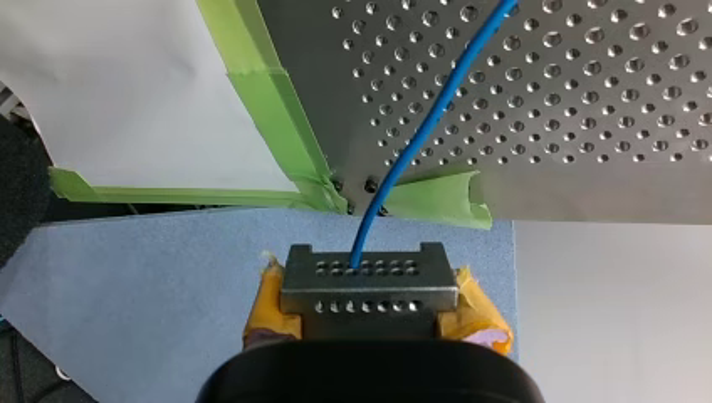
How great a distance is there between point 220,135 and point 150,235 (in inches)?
7.46

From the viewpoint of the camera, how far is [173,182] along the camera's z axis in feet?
1.551

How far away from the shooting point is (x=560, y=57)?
270 mm

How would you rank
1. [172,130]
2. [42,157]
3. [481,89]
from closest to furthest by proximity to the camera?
[481,89] → [172,130] → [42,157]

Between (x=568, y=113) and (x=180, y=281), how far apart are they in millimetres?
437

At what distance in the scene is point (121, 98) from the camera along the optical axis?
394 millimetres

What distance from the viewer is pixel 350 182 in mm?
400

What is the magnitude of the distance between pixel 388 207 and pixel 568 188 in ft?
0.442

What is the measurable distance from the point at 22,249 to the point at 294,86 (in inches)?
16.70

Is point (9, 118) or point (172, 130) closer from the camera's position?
point (172, 130)

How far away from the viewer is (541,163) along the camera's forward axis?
1.102 ft

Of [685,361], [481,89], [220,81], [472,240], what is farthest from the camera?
[685,361]

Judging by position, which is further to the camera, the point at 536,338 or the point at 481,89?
the point at 536,338

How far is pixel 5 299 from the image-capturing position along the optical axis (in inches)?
24.70

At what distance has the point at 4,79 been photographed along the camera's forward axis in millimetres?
434

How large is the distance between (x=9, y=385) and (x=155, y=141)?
0.501 m

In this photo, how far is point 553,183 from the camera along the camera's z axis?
1.143ft

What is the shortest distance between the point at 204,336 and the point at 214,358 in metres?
0.043

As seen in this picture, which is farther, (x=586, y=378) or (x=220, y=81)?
(x=586, y=378)

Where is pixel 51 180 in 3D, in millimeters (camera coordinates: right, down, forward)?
(-316, -36, 522)

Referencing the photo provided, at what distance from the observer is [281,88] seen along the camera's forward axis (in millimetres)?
335

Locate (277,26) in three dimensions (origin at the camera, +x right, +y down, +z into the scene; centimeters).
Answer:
(-4.7, -11.1, 29.7)

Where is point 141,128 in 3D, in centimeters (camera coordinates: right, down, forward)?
(-17.8, -7.2, 41.7)
